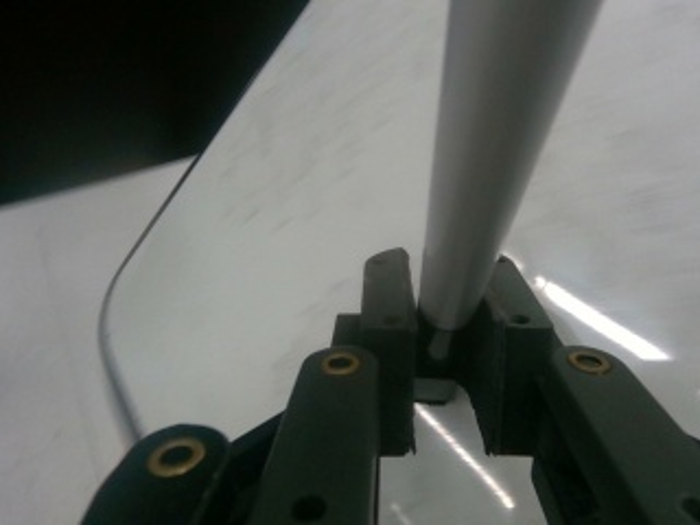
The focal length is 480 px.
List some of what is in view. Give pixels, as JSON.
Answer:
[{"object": "marker", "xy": [486, 141]}]

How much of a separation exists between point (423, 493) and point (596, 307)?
0.058 m

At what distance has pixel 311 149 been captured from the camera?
0.179 metres

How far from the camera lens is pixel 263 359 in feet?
0.508

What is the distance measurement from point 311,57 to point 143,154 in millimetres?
286

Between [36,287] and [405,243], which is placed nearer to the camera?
[405,243]

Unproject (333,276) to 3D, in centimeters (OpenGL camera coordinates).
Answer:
(-0.5, -0.4, -14.9)

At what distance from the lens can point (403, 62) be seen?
0.543 feet

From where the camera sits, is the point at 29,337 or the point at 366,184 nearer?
the point at 366,184

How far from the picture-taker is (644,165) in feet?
0.339

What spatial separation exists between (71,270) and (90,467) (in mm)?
150

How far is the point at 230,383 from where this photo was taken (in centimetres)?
16.0

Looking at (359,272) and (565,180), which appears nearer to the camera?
(565,180)

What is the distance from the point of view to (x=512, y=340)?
0.071 metres

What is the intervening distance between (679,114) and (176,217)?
193 mm

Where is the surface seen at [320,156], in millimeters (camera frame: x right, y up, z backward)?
(-10, 39, -174)

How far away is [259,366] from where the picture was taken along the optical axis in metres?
0.155

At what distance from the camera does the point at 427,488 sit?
0.108m
